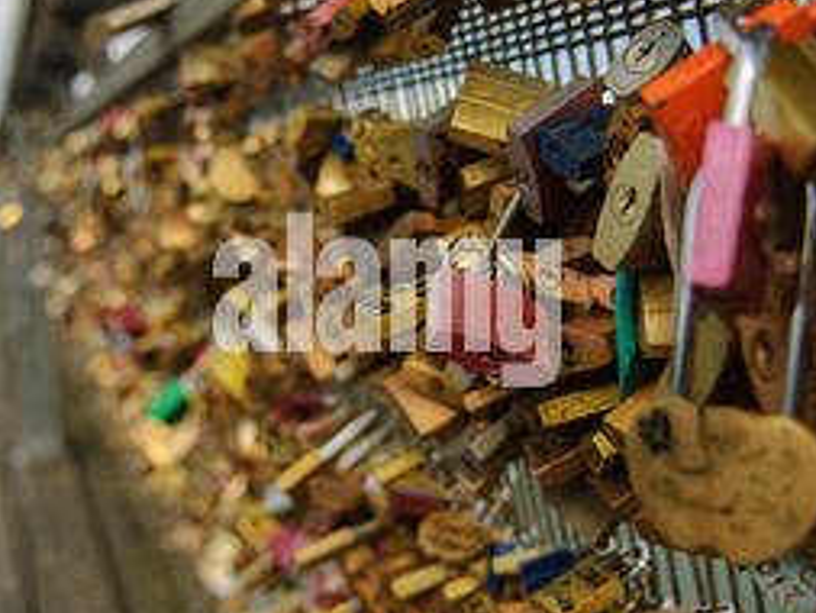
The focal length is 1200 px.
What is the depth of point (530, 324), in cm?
36.7
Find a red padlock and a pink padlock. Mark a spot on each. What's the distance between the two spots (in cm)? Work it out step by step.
Red padlock: pixel (791, 24), depth ≈ 27.1 cm
Pink padlock: pixel (733, 185), depth ≈ 25.4 cm
Offset across the image ≈ 4.3 cm
Depth offset = 27.1 - 25.4 = 1.7 cm
Distance = √(offset across the image² + depth offset²) = √(4.3² + 1.7²) = 4.6 cm
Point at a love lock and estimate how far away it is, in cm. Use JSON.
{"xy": [733, 446], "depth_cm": 27.3}
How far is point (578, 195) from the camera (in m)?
0.37
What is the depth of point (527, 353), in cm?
37.0
